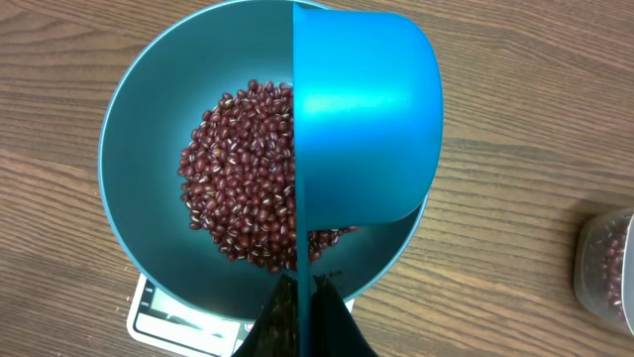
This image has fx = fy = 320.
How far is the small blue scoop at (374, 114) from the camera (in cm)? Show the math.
Real size ≈ 4.5 cm
Endpoints: (295, 117), (442, 113)
Size in pixels = √((442 − 295)² + (117 − 113)²) = 147 px
Distance = focal length × real size ÷ size in pixels = 320 × 4.5 ÷ 147 = 9.8 cm
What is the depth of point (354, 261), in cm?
18.4
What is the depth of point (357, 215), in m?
0.106
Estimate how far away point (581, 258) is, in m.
0.245
